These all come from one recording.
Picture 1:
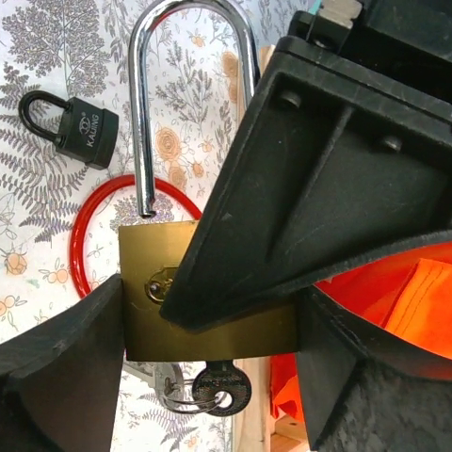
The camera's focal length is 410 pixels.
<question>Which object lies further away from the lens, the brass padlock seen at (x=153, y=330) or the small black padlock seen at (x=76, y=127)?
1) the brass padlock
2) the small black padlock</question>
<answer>2</answer>
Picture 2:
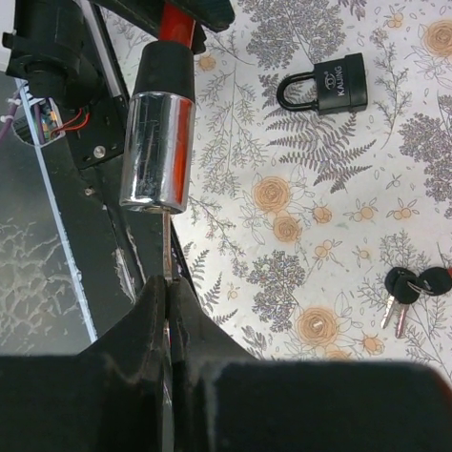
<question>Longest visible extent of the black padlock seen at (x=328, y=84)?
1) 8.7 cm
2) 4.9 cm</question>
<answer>1</answer>
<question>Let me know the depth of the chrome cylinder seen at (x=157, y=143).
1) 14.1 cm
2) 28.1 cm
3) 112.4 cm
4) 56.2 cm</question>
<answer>1</answer>
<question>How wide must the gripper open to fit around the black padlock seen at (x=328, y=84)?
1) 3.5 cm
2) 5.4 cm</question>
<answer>2</answer>
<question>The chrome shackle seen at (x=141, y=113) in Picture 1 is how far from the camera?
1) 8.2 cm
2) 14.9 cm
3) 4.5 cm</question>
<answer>2</answer>
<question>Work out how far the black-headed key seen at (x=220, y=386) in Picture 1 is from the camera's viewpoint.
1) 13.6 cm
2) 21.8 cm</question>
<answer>1</answer>
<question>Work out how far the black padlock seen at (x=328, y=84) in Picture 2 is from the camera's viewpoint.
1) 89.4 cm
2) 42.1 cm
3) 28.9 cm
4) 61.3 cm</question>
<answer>2</answer>
